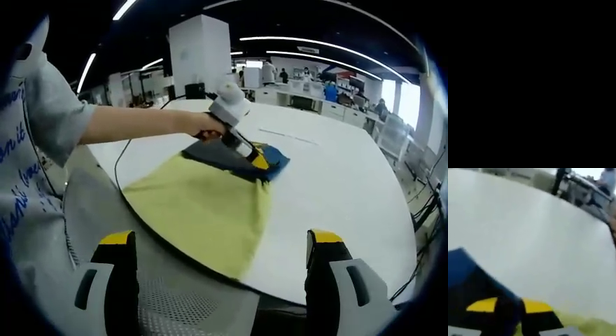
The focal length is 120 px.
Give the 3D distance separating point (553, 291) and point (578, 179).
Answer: From point (553, 291) to point (578, 179) it is 25.1 inches.
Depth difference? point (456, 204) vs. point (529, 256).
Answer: From the camera, point (456, 204) is more distant than point (529, 256) by 2.3 inches.
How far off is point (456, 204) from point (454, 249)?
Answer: The estimated distance from point (456, 204) to point (454, 249) is 7.7 inches.
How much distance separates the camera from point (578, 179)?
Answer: The distance between the camera and point (578, 179) comes out to 22.5 inches.
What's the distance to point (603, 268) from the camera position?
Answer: Relative to the camera, point (603, 268) sits at a depth of 11.3 inches.
